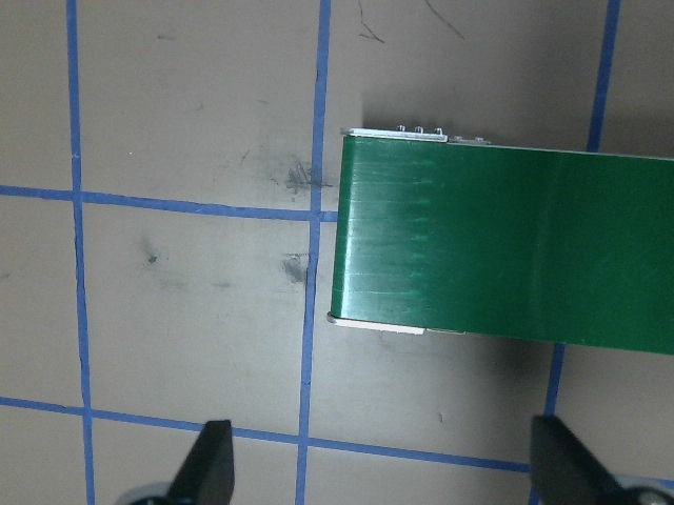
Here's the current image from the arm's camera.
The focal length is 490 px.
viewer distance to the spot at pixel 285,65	44 centimeters
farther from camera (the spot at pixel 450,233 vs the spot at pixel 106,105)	the spot at pixel 106,105
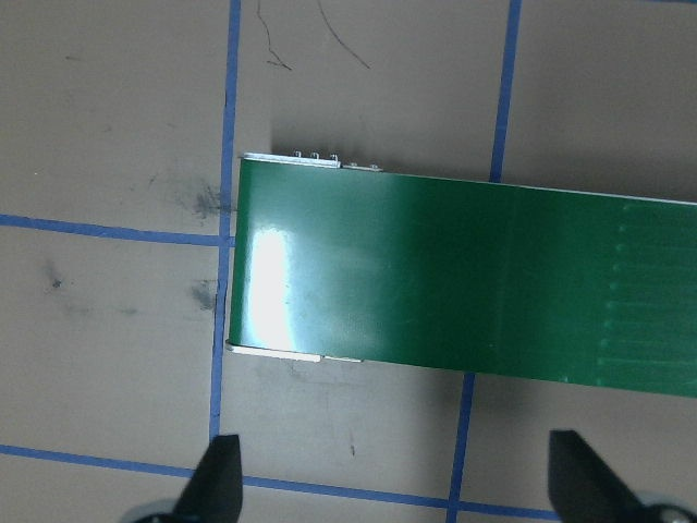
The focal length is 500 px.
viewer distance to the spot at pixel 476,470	49 centimeters
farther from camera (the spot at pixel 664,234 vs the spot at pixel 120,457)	the spot at pixel 120,457
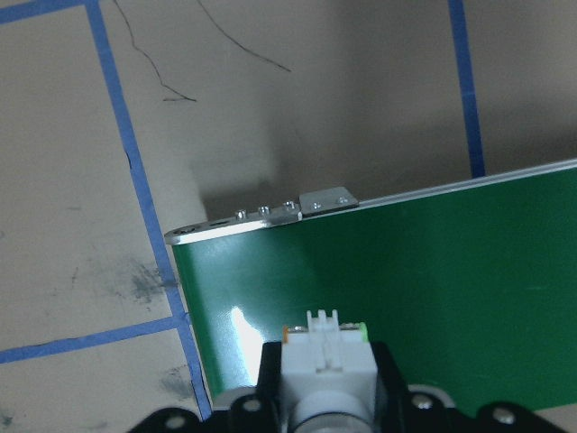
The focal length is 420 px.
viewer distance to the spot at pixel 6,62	29 centimeters
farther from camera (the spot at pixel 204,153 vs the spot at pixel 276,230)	the spot at pixel 204,153
